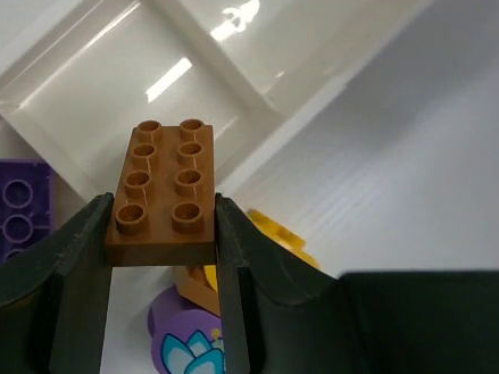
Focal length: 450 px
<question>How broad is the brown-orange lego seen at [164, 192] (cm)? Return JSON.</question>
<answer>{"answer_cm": 3.1}</answer>
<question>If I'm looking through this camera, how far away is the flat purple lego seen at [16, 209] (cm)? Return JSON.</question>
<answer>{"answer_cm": 19.8}</answer>
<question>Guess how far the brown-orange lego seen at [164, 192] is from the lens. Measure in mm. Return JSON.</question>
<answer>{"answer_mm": 140}</answer>
